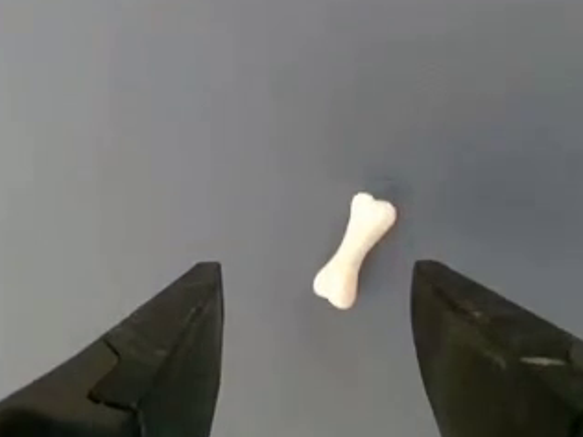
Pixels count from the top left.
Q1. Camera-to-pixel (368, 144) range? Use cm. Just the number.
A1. 13.1

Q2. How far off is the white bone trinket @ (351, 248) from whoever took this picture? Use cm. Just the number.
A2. 13.7

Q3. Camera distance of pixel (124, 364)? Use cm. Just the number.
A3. 6.7

